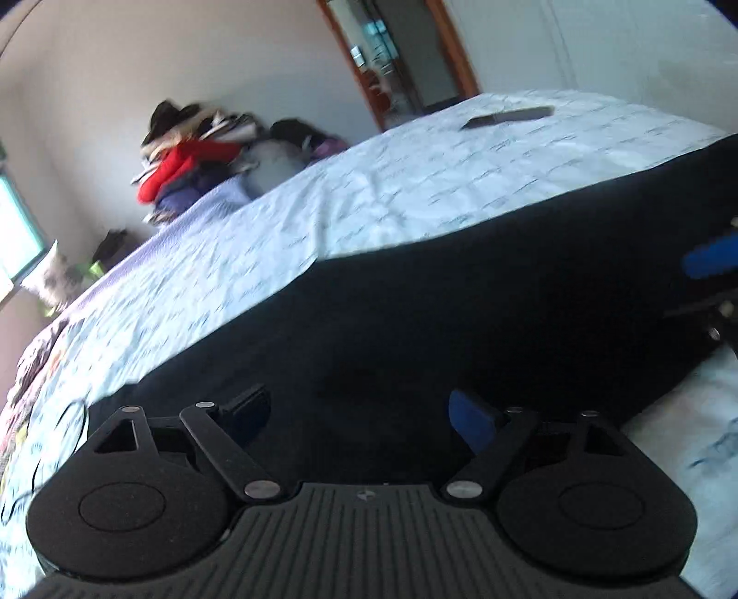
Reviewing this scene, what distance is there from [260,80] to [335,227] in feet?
7.983

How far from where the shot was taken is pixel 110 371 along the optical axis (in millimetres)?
376

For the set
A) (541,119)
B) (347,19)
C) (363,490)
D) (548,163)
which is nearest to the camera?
(363,490)

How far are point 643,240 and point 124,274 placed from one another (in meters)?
1.540

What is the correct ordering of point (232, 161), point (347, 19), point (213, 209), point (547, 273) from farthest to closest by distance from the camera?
point (347, 19)
point (232, 161)
point (213, 209)
point (547, 273)

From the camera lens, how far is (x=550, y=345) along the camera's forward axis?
162mm

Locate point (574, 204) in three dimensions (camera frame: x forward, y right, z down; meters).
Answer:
(0.228, 0.167, -0.082)

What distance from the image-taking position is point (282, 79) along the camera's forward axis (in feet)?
6.862

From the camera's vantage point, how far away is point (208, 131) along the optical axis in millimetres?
1840

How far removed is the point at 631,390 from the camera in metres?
0.122

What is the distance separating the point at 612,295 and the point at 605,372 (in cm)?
5.3

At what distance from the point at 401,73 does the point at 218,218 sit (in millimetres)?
3693

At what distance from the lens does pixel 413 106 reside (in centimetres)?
370.2

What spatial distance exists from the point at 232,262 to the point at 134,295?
0.361 meters

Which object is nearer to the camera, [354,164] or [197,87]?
[354,164]

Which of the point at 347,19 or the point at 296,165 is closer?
the point at 296,165

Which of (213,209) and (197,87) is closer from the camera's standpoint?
(213,209)

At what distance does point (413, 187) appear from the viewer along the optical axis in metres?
0.393

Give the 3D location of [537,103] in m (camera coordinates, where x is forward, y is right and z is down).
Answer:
(0.481, 0.310, -0.367)

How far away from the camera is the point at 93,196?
2210 mm

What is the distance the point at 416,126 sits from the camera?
0.655 m

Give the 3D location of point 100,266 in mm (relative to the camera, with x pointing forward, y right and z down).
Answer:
(1928, -1907, -298)

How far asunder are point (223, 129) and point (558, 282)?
2.286 metres
